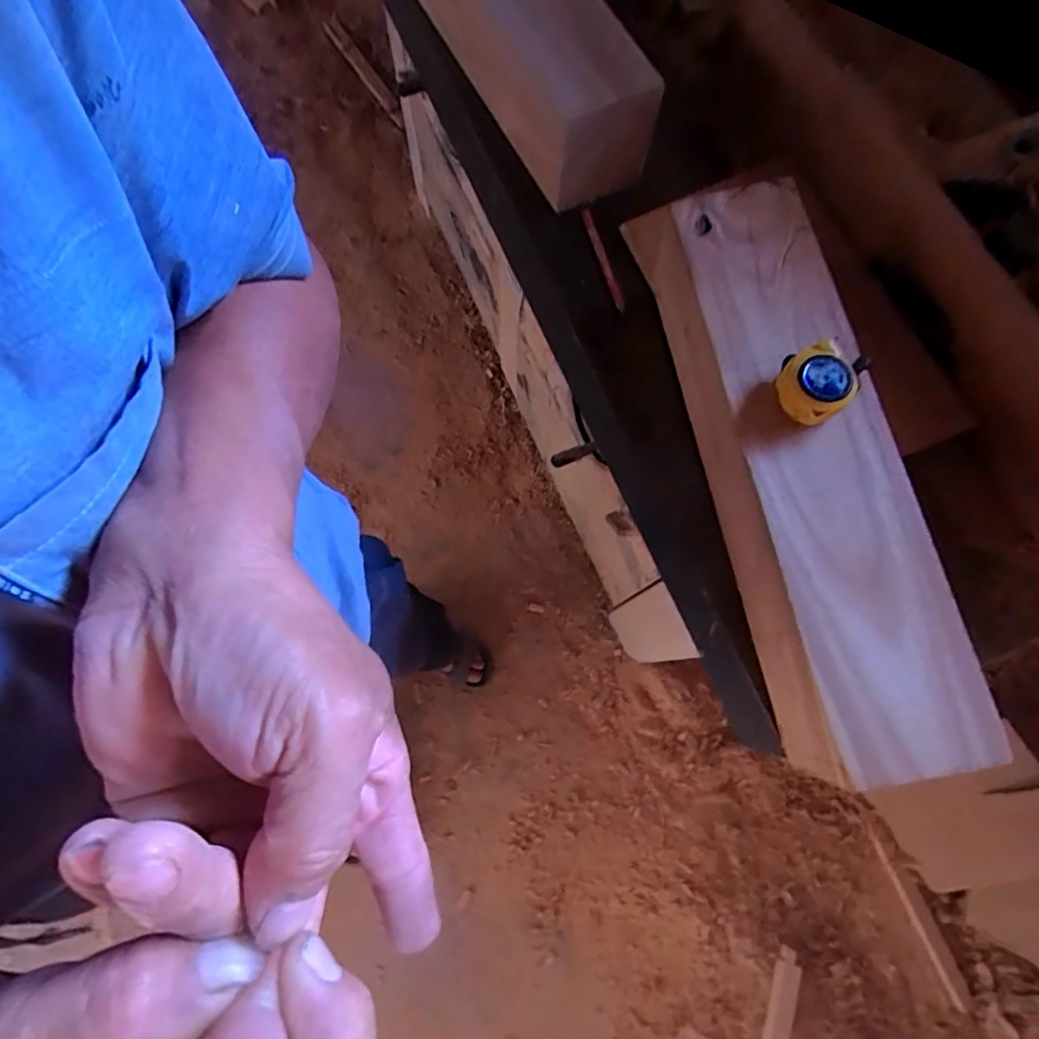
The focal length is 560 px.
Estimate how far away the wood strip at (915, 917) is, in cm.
118.1
